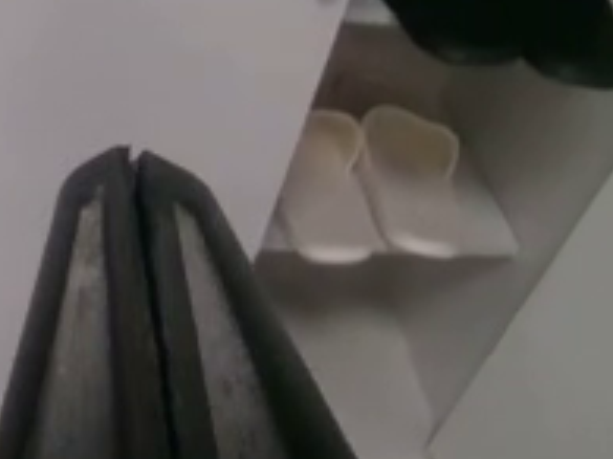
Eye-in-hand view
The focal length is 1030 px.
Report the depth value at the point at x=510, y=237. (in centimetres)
I'd estimate 88.8 cm.
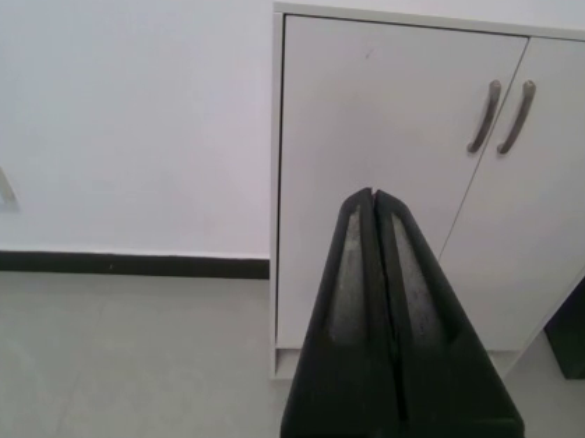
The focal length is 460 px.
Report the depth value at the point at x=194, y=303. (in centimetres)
I'd estimate 108.7 cm.
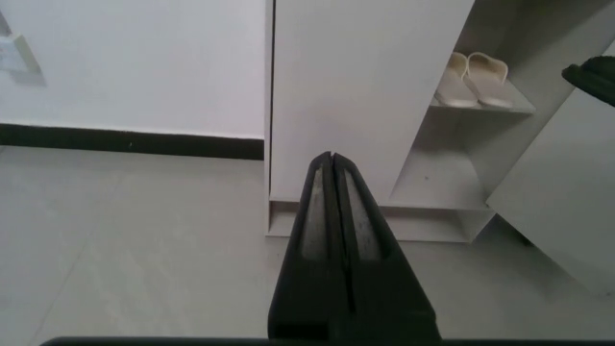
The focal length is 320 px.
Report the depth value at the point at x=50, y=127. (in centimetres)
I'd estimate 81.8 cm.
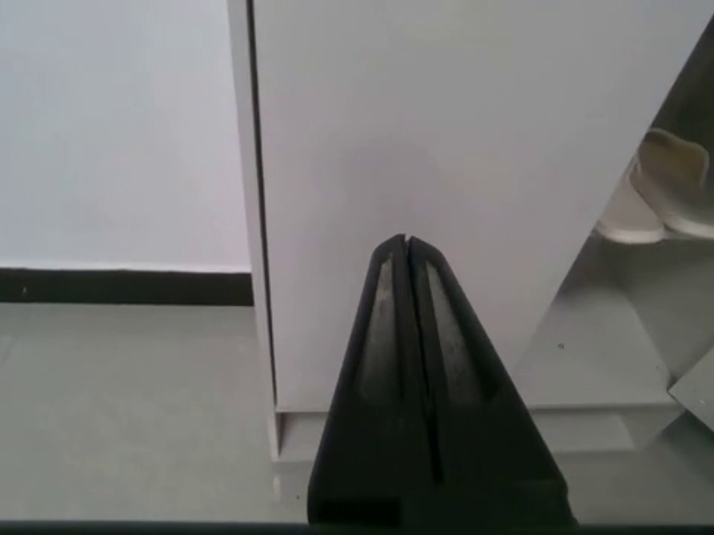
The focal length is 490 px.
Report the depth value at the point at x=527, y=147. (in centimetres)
I'd estimate 29.3 cm.
